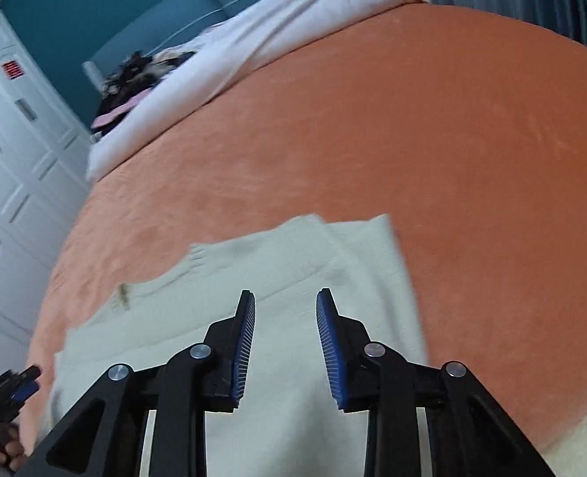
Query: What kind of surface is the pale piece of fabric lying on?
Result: A bed with an orange-brown cover
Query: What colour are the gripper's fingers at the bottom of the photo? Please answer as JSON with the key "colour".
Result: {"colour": "black"}
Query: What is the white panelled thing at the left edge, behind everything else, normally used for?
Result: It looks like a door, which is used to close off or give access to a room or closet.
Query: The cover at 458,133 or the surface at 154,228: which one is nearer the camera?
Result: the cover at 458,133
